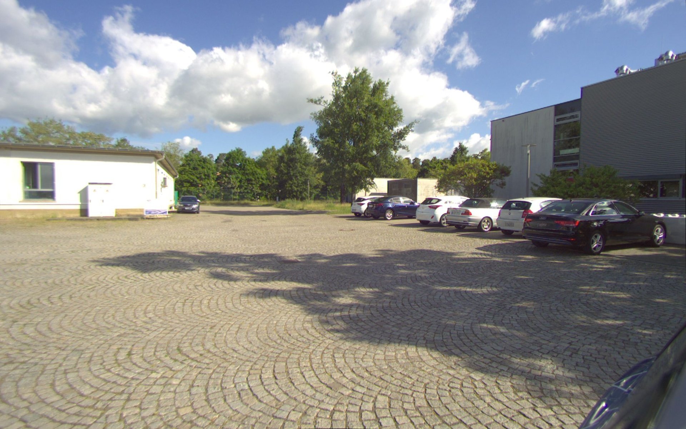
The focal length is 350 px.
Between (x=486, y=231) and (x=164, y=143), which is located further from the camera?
(x=164, y=143)

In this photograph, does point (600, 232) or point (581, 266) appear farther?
point (600, 232)

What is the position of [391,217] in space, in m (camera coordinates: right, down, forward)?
(3.29, 0.42, 21.81)

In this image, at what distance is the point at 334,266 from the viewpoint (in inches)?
342

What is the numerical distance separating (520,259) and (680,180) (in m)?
22.8

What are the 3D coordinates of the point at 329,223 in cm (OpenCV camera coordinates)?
(-49, 71, 1965)

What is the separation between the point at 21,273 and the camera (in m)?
7.00

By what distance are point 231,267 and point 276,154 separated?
231 feet

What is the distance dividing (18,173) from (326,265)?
22.2m

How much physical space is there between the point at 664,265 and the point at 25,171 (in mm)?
29873

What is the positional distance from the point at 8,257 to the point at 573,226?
46.4 ft

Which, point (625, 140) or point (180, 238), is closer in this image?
point (180, 238)

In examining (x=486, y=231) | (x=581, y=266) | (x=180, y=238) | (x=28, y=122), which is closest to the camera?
(x=581, y=266)

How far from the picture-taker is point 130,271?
7.51 m

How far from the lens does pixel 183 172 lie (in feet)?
227

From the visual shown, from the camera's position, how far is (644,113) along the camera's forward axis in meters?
21.0

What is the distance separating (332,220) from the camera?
22299 millimetres

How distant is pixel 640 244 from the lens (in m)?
10.7

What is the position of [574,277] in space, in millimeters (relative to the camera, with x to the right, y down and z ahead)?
(4492, 1239, 6758)

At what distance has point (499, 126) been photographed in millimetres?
31024

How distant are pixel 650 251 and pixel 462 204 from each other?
7086 millimetres

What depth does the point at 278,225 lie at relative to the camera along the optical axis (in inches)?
743

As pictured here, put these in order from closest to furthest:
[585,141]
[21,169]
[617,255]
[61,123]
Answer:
1. [617,255]
2. [21,169]
3. [585,141]
4. [61,123]
